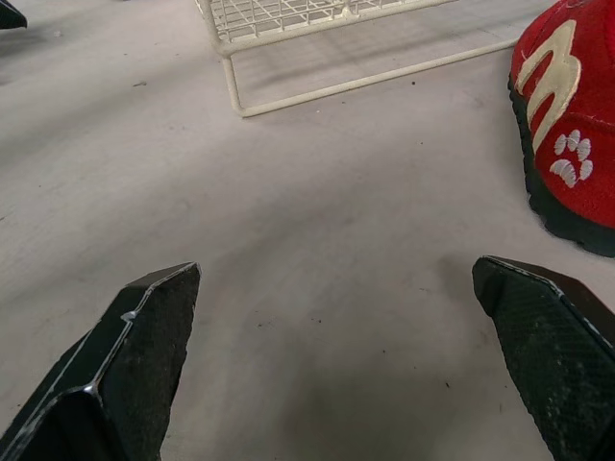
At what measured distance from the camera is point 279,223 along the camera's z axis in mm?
147

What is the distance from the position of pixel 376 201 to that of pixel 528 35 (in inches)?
4.13

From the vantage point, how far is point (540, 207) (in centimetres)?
13.2

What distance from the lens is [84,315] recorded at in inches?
4.96

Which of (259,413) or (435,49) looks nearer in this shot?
(259,413)

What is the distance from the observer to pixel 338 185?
0.156m

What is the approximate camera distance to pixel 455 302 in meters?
0.117

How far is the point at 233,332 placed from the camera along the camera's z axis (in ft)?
0.387

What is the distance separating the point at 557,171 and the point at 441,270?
0.161 feet

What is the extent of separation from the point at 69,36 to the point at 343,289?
31.9cm

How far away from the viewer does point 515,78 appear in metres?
0.167

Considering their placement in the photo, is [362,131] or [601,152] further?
[362,131]

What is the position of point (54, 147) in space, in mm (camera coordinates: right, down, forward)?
(-130, -46, 194)

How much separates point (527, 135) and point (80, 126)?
0.222 meters

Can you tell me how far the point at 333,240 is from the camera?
0.139 m

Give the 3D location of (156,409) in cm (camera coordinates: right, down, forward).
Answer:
(-2.8, 3.3, 7.2)

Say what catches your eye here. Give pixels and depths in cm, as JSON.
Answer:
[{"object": "small red shoe", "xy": [569, 116], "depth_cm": 11.7}]
